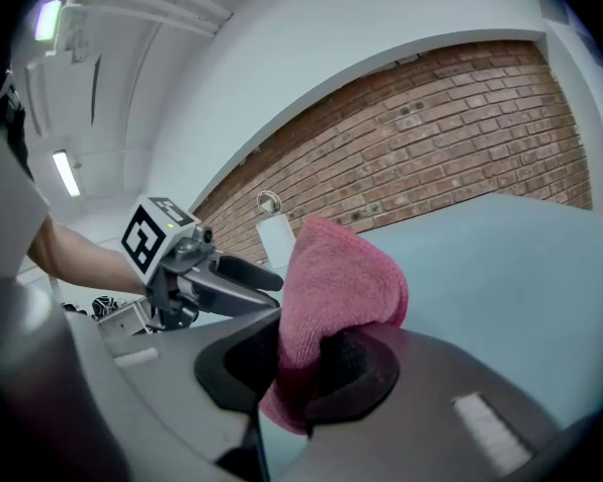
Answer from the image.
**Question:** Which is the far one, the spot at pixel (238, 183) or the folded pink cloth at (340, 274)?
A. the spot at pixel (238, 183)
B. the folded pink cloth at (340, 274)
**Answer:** A.

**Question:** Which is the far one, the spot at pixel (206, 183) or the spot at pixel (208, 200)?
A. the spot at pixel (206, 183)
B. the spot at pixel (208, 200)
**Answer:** B.

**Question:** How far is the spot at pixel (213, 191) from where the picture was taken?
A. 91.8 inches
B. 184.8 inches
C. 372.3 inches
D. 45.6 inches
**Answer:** D.

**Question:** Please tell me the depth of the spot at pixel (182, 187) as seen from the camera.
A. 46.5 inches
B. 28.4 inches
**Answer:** A.

